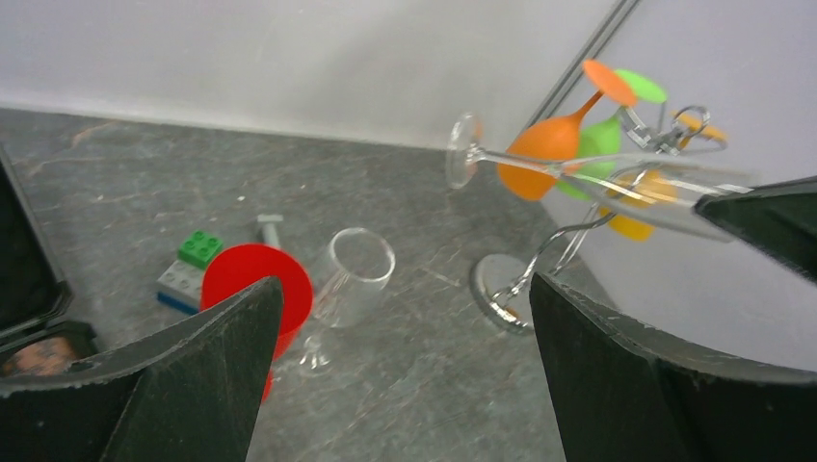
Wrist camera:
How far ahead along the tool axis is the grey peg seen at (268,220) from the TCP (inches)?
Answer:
10.6 in
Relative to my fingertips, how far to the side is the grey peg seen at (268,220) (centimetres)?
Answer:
left by 18.3 cm
